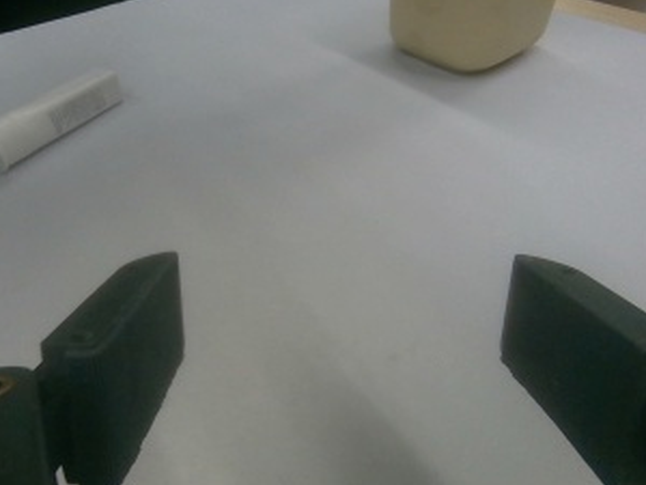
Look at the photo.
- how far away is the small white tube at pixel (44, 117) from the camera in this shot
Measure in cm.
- 25.6 centimeters.
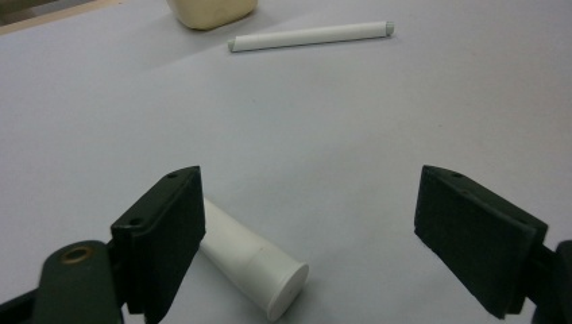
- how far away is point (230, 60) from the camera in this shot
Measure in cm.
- 26.0 centimeters.
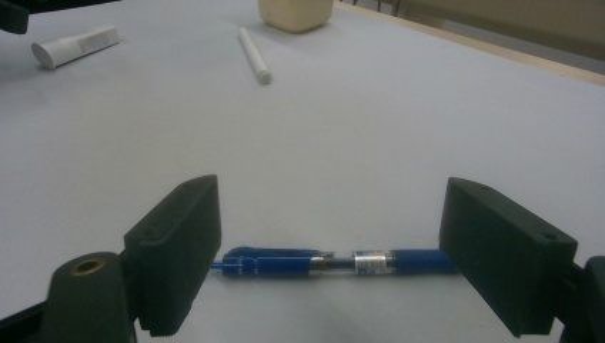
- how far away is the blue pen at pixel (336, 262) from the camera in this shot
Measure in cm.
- 15.5 centimeters.
